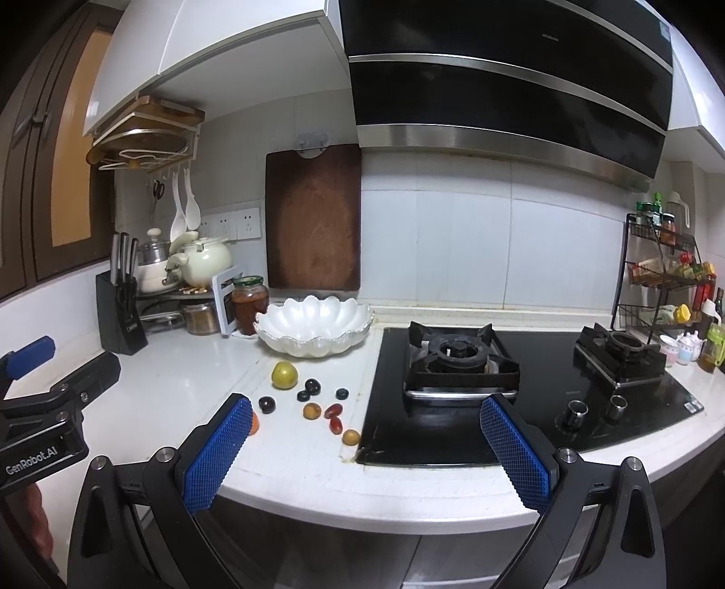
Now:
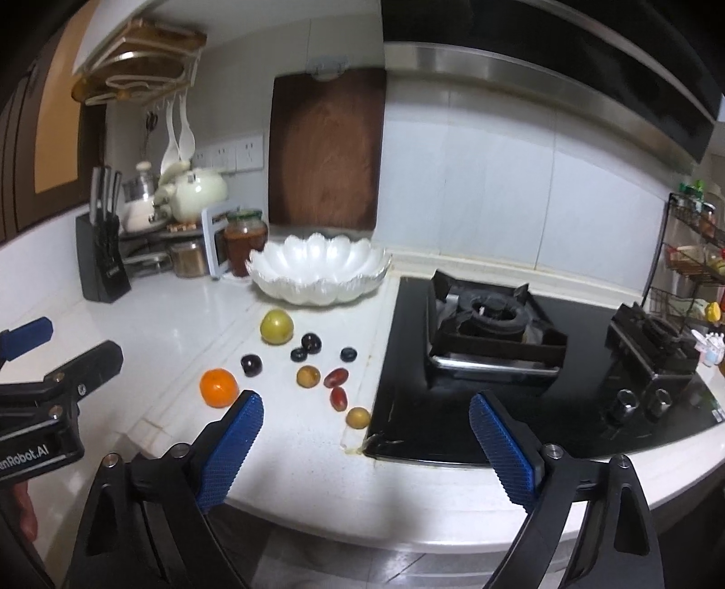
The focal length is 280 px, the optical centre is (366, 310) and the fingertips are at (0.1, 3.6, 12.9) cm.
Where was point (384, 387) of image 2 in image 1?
[370, 415]
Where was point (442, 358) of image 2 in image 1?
[415, 391]
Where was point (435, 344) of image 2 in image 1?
[408, 381]
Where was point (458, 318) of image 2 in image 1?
[426, 359]
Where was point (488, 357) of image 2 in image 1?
[454, 387]
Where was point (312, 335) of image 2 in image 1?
[313, 380]
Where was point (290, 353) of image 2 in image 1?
[297, 395]
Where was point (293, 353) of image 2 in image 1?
[299, 395]
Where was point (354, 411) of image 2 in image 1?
[347, 432]
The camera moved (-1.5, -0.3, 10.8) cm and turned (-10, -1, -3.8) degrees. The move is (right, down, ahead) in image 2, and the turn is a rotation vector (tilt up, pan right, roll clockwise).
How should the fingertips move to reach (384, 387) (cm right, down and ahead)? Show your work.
In image 1: (370, 415)
Lens distortion: too large to triangulate
Depth by eye ~ 31.7 cm
Right of the camera ~ 2.1 cm
Down from the camera ~ 8.9 cm
From the fingertips = (right, down, depth) - fingertips = (2.1, 8.9, 31.7) - (0.1, 3.6, 12.9) = (2.0, 5.3, 18.8) cm
Between the fingers? no
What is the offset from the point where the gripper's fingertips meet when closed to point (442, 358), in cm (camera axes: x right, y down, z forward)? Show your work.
In image 1: (415, 391)
Lens distortion: small
Corrected for the turn = (415, 391) rotated by (10, 1, 3.8) degrees = (415, 343)
Shift in x = 415 - 442 = -27 px
Pixels from centre = 415 - 366 = 49 px
Depth = (focal length * move right - pixels from centre * move ahead) / shift = (280 * (-1.5) - 49 * 10.8) / (-27) = (-420 - 529.2) / (-27) = -949.2 / (-27) = 35.2 cm
Right of the camera ~ 9.8 cm
Down from the camera ~ 6.2 cm
From the fingertips = (right, down, depth) - fingertips = (9.8, 6.2, 35.2) - (0.1, 3.6, 12.9) = (9.7, 2.6, 22.3) cm
Between the fingers? no
